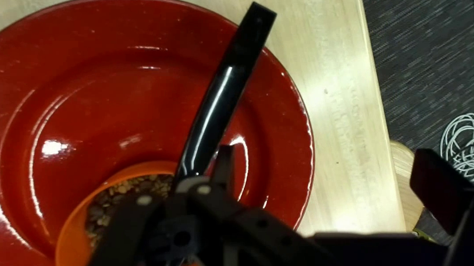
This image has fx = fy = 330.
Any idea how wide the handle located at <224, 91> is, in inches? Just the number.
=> 0.8
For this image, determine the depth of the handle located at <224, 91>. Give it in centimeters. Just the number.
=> 19.2
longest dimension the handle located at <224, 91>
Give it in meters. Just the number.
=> 0.110
